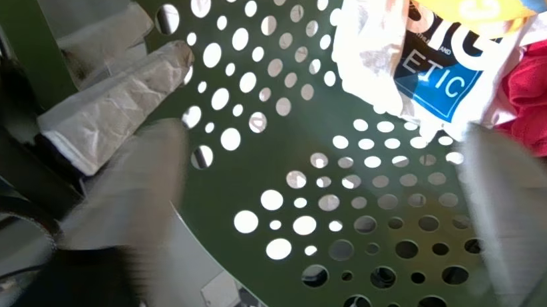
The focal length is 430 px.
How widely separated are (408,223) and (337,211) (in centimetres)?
5.8

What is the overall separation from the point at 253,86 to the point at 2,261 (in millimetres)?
770

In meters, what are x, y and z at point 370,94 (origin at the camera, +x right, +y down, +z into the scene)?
(0.083, -0.051, 0.365)

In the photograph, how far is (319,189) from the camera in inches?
14.60

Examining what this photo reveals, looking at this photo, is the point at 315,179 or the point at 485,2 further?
the point at 315,179

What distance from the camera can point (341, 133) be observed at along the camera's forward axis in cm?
40.3

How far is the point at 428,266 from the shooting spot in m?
0.30

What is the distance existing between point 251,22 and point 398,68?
12.5 centimetres

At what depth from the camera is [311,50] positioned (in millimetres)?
382

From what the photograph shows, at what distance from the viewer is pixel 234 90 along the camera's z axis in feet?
1.14

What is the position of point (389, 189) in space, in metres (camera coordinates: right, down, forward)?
(0.099, 0.031, 0.365)

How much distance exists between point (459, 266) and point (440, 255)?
0.02m

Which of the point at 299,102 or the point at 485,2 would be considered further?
the point at 299,102

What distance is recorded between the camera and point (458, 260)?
30.2 centimetres

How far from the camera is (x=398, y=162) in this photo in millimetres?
382

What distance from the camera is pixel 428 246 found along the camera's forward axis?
31.8cm

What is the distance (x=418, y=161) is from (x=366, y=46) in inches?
4.46

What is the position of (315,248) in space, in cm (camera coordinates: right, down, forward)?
(3.2, 7.3, 32.9)

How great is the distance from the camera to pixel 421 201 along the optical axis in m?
0.35

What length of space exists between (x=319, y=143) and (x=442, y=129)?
0.370 ft

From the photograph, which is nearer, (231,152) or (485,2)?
(485,2)
